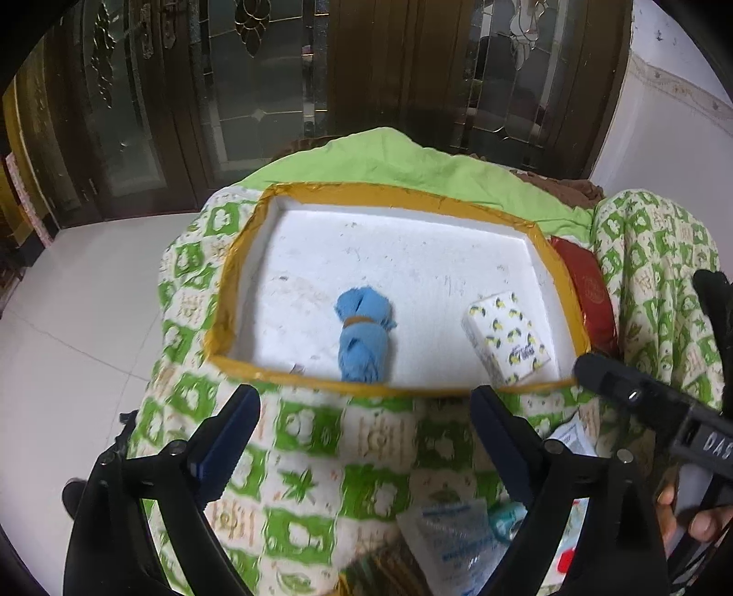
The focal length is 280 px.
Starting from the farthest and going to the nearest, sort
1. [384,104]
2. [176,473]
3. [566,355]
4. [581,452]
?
[384,104], [566,355], [581,452], [176,473]

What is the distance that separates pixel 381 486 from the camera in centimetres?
16.0

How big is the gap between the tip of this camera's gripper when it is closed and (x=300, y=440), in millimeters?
83

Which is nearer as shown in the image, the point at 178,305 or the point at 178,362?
the point at 178,362

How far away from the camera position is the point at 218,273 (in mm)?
248

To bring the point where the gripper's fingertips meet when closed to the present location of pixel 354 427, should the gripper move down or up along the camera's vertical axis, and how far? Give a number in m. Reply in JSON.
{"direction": "down", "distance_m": 0.047}

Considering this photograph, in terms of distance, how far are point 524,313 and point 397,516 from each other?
0.210 meters

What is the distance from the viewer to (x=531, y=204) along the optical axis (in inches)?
13.00

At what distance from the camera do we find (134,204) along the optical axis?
106.1 centimetres

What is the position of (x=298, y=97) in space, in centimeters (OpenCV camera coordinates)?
(-22.9, -70.9, 73.6)

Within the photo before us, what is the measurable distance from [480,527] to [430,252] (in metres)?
0.242

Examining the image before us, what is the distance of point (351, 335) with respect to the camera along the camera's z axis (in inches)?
7.03

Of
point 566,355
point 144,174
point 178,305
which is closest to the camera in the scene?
point 566,355

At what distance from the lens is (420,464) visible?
169mm

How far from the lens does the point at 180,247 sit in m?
0.271

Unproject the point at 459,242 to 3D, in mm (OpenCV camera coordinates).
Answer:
(99, -70, 282)

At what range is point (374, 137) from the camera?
1.141 ft

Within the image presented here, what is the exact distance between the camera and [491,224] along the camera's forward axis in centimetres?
28.3

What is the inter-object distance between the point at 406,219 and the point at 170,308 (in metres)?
0.262

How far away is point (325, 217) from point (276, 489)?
251mm

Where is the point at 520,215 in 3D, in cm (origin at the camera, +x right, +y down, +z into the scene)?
(21.0, -12.6, 32.7)

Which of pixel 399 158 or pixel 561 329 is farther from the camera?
pixel 399 158

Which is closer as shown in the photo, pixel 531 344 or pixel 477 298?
pixel 531 344

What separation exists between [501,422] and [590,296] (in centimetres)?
27.3

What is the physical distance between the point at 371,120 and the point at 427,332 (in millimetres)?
849

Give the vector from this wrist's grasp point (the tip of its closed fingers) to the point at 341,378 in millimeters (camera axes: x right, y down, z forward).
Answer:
(-16, 11, 53)

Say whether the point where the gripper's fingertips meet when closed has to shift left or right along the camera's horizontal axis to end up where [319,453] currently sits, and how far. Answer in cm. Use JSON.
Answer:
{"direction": "left", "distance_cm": 3.1}
